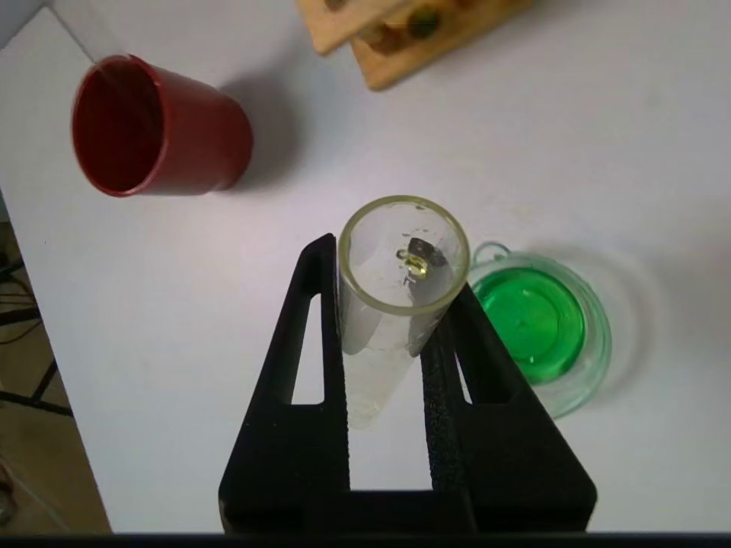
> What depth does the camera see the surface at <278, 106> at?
roughly 34.0 centimetres
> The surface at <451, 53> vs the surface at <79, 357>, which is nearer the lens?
the surface at <451, 53>
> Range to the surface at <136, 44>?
roughly 38.2 centimetres
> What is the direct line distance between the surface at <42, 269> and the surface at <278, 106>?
roughly 30.1 centimetres
